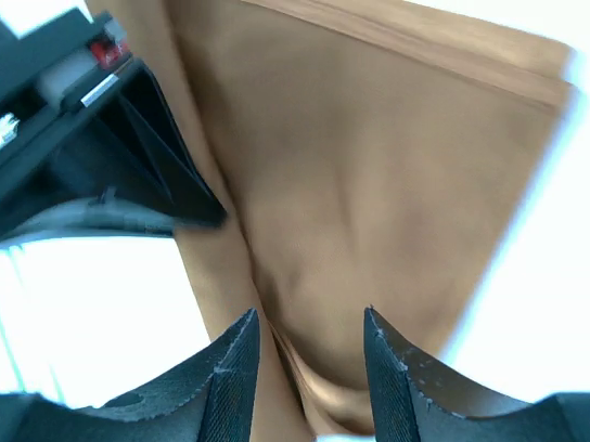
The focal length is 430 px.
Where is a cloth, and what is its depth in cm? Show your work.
Position in the image: (369, 135)
Endpoints: (175, 236), (570, 96)
Size in the image = √((570 - 175)² + (236 - 96)²) = 419 px
Physical size ≈ 17.9 cm
Depth = focal length · physical size / size in the image = 430 · 17.9 / 419 = 18.4 cm
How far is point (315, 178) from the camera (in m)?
0.20
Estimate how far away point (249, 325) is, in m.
0.13
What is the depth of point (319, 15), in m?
0.18
